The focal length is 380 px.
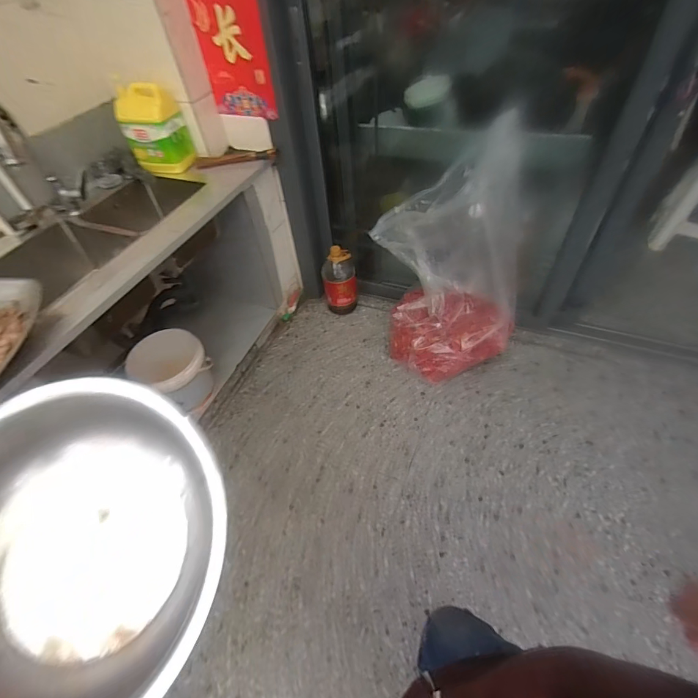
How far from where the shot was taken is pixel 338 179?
178.0cm

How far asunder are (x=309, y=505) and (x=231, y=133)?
151.5 centimetres

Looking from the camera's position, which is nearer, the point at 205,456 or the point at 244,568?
the point at 205,456

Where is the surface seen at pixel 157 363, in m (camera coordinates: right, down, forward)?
(-0.714, 0.054, 1.406)

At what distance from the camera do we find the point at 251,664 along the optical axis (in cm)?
106.6

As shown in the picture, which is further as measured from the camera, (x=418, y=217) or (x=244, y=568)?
(x=418, y=217)

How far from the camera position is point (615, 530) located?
4.123 feet

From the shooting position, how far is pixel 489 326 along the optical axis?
161.9 centimetres

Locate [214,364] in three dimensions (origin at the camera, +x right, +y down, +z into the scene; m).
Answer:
(-0.604, 0.070, 1.692)

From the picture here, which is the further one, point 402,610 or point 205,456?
point 402,610

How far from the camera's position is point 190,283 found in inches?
65.17

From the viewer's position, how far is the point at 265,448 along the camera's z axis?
150.0cm

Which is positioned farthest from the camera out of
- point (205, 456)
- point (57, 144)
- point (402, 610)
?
point (57, 144)

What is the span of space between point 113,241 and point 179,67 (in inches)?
25.53

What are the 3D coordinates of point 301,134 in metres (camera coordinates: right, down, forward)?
(-0.194, -0.878, 1.537)

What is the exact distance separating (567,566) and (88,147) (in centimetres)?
219.6

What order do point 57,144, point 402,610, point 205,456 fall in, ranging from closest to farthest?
point 205,456
point 402,610
point 57,144

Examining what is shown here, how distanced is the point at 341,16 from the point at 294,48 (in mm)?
224

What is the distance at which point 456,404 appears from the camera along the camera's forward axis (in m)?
1.58

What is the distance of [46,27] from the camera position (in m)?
1.23

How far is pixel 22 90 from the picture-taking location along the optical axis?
48.58 inches

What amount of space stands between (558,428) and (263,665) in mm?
1306

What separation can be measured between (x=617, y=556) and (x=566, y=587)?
208 millimetres
